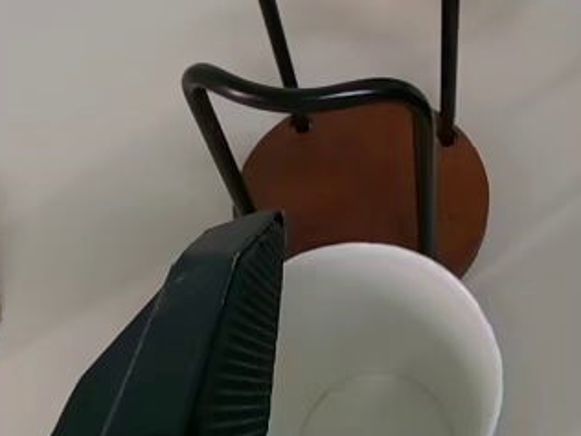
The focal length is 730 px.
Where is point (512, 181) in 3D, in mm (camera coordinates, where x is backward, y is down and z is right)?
(-293, -15, 92)

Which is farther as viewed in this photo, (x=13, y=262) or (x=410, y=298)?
(x=13, y=262)

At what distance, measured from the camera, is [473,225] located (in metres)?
0.28

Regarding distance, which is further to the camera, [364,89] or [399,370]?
[399,370]

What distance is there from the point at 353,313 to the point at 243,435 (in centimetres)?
14.5

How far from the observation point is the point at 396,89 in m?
0.18

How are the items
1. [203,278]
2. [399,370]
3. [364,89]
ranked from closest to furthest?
1. [203,278]
2. [364,89]
3. [399,370]

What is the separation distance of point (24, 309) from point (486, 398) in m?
0.20

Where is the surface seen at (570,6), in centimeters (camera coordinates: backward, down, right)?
(-32.9, -10.1, 13.3)

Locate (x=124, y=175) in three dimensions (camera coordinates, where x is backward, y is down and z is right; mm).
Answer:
(-325, -19, -72)

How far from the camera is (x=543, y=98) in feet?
1.01

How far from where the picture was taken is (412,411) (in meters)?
0.25

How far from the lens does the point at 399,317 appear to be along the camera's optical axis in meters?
0.21

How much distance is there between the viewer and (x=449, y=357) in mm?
214

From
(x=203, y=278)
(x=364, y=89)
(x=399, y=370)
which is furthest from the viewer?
(x=399, y=370)

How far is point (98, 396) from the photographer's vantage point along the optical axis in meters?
0.07

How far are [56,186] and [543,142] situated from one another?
0.698 ft

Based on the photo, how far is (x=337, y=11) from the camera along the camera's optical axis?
349 mm

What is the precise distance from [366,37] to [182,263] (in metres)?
0.28

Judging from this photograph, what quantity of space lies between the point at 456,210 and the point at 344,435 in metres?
0.10

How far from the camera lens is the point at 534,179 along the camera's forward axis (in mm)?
292

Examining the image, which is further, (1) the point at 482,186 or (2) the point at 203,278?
(1) the point at 482,186
